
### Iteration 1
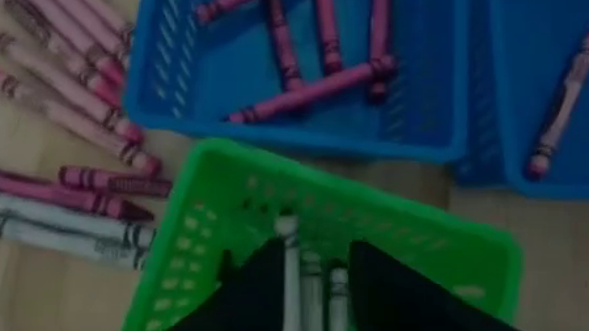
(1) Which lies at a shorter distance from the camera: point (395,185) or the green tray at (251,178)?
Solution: the green tray at (251,178)

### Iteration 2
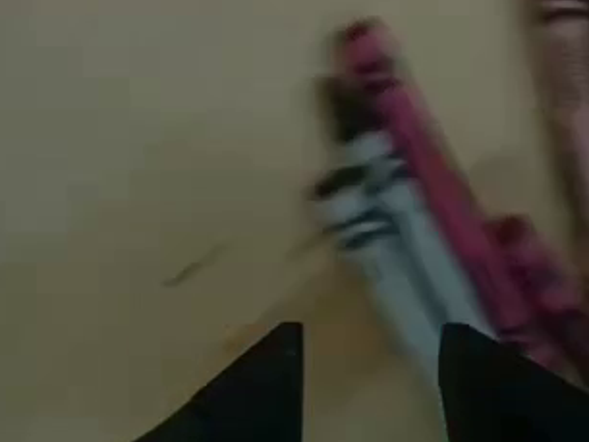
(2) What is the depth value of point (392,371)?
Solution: 12.9 cm
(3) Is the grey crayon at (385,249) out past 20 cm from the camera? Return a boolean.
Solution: false
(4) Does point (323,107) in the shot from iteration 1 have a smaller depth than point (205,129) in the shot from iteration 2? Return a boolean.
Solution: false

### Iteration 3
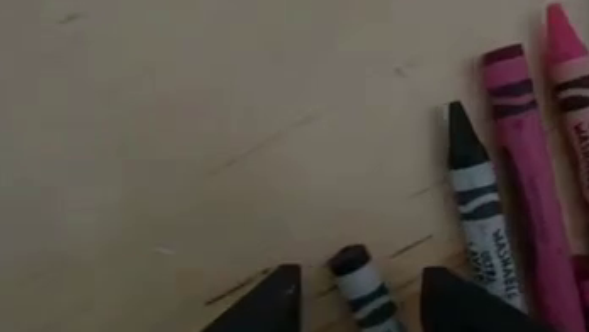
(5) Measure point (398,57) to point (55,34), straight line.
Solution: 6.6 cm
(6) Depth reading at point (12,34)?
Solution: 10.2 cm
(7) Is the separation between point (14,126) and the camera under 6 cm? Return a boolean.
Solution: false
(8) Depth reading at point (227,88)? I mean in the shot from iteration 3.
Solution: 10.8 cm
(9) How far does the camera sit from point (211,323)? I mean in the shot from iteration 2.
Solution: 12.2 cm
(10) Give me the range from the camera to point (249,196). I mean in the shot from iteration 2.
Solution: 12.2 cm
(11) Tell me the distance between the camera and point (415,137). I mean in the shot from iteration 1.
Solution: 16.8 cm
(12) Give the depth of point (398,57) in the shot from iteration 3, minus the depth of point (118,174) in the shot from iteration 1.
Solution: -6.7 cm
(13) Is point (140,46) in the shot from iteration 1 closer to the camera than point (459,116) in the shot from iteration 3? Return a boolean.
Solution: false
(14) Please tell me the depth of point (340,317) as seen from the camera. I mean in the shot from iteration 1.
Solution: 17.0 cm
